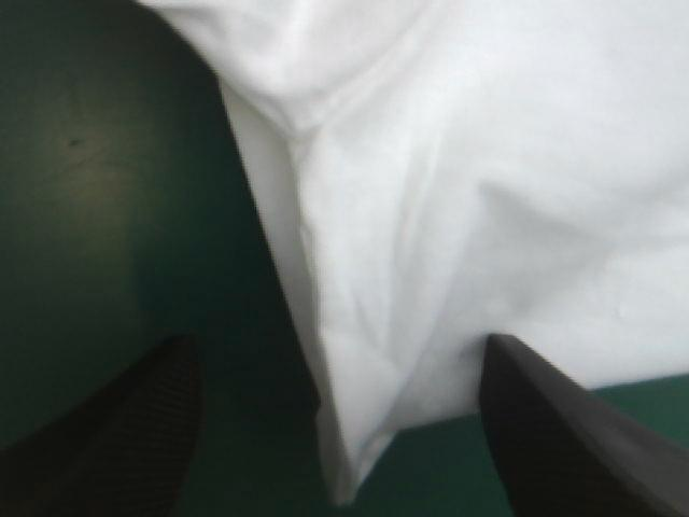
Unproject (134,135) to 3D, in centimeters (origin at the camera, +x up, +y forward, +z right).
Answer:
(2.0, 11.2, -4.3)

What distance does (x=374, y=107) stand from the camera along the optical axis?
0.101 m

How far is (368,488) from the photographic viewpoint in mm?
136

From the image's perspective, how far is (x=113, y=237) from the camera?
117mm

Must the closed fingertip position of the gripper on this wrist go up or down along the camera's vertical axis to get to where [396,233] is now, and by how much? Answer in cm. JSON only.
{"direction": "up", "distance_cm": 3.1}

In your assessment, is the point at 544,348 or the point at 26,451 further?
the point at 544,348

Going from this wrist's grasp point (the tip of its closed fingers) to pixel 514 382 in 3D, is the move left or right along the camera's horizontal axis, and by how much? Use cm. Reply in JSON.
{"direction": "right", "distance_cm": 3.1}

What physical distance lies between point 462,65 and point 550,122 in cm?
2.2

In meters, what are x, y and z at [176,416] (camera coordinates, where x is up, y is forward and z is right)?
(-0.036, 0.103, -0.032)

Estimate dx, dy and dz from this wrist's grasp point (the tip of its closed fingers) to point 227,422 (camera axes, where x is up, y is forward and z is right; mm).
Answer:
(-14, 8, -28)

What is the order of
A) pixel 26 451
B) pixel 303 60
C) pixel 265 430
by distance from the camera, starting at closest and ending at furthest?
1. pixel 26 451
2. pixel 303 60
3. pixel 265 430

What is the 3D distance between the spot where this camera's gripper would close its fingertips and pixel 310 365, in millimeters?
9

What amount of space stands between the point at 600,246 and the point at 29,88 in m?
0.123

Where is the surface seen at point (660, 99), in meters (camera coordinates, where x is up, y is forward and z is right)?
(0.027, 0.110, 0.065)

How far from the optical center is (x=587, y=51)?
4.24 inches

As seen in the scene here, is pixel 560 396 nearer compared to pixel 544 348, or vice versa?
pixel 560 396

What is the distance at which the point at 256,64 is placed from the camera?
0.314ft

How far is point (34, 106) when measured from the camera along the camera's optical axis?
0.110 meters

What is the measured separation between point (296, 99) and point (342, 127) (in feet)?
0.033

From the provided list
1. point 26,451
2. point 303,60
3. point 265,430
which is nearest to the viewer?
point 26,451

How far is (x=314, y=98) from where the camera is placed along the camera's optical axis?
3.93 inches

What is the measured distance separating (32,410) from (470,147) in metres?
0.116

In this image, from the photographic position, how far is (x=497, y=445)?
0.110 meters

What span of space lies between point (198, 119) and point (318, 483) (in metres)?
0.092

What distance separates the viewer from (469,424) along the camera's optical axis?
0.133 metres

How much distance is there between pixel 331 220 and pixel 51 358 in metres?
0.075
